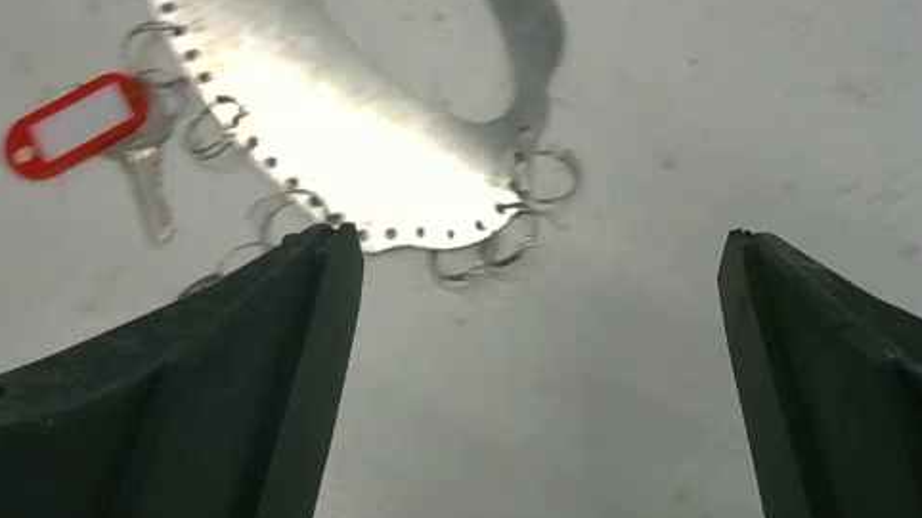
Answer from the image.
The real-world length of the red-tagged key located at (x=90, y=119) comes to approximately 2 inches.
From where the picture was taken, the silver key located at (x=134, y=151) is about 11 inches away.
